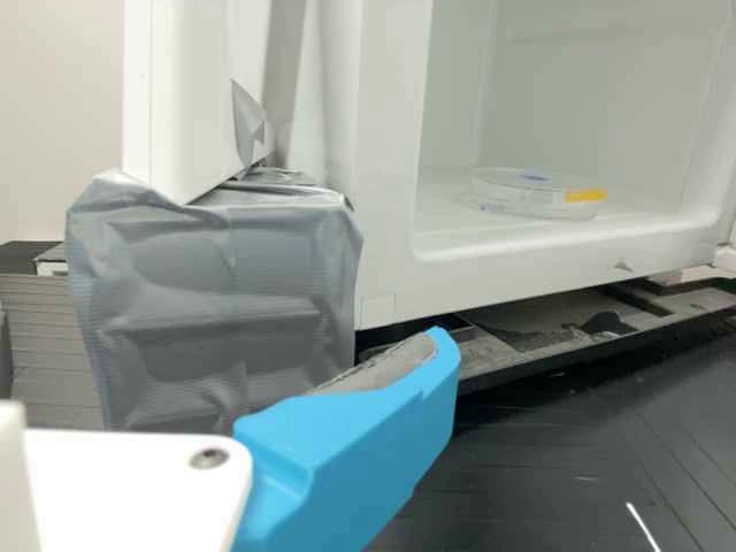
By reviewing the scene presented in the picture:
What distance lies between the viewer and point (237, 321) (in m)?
0.165

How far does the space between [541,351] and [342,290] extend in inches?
5.75

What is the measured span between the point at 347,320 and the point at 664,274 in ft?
0.957

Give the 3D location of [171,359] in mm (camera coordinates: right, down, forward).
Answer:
(-64, 27, 160)

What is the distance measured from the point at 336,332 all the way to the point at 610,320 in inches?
8.45

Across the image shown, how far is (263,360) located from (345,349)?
31 millimetres

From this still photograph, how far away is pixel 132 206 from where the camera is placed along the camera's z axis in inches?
5.76

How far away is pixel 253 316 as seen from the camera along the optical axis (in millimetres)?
167

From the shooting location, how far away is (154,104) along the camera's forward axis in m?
0.144

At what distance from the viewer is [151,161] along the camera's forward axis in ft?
0.483

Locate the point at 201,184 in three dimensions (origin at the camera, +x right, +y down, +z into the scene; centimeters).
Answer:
(-5.6, -3.0, 16.5)

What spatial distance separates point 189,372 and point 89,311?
0.036 metres

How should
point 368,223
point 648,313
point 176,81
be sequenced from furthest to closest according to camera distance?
point 648,313 > point 368,223 > point 176,81

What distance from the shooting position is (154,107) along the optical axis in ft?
0.474

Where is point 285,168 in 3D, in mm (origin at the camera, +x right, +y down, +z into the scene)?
(-45, -56, 261)

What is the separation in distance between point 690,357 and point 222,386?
298 millimetres

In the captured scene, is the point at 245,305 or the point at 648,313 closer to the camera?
the point at 245,305

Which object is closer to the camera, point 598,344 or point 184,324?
point 184,324

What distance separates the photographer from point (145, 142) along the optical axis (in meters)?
0.146

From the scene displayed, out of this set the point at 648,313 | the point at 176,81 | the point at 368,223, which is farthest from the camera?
the point at 648,313

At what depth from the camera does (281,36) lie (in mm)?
254

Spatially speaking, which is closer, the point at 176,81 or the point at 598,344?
the point at 176,81

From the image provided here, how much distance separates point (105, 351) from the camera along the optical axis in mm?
150
